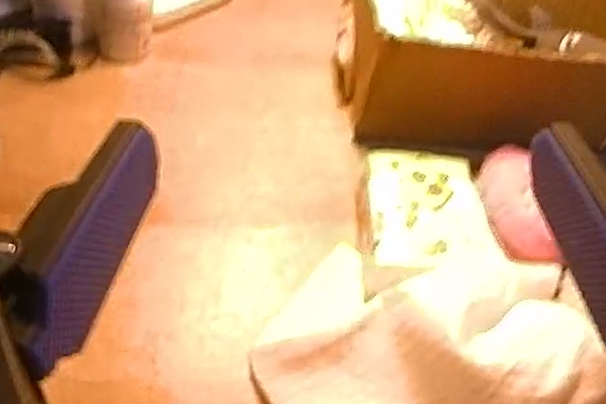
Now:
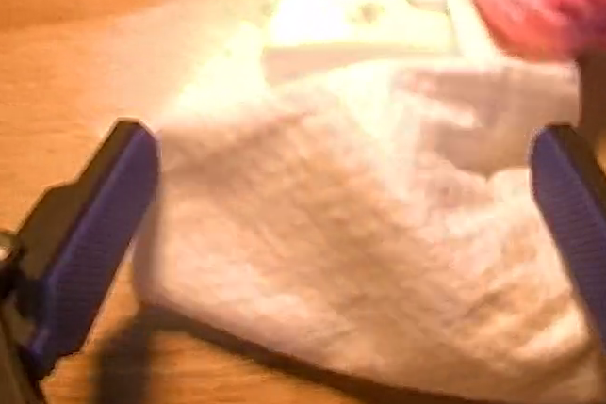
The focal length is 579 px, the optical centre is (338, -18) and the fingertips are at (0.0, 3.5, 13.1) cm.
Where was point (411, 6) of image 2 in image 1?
[468, 243]
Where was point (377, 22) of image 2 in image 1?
[445, 253]
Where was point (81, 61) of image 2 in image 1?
[219, 259]
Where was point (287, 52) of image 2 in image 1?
[381, 268]
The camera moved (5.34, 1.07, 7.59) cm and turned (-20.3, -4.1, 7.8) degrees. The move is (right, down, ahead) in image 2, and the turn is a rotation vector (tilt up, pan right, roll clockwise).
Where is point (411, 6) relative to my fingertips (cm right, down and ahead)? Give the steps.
Same point in image 1: (468, 243)
Lens distortion: too large to triangulate
Depth ≈ 13.8 cm
Right of the camera = (x − centre x) × depth ÷ focal length = (411 − 338) × 13.8 ÷ 579 = 1.7 cm
Down from the camera = (y − centre y) × depth ÷ focal length = (6 − (-18)) × 13.8 ÷ 579 = 0.6 cm
Offset = (right, down, depth) − fingertips = (1.7, 0.6, 13.8) − (0.0, 3.5, 13.1) = (1.7, -2.9, 0.7) cm
Is that point where the fingertips would close? no
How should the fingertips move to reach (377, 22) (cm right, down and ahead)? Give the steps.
Same point in image 1: (445, 253)
Lens distortion: too large to triangulate
Depth ≈ 13.4 cm
Right of the camera = (x − centre x) × depth ÷ focal length = (377 − 338) × 13.4 ÷ 579 = 0.9 cm
Down from the camera = (y − centre y) × depth ÷ focal length = (22 − (-18)) × 13.4 ÷ 579 = 0.9 cm
Offset = (right, down, depth) − fingertips = (0.9, 0.9, 13.4) − (0.0, 3.5, 13.1) = (0.9, -2.6, 0.3) cm
Is that point where the fingertips would close? no
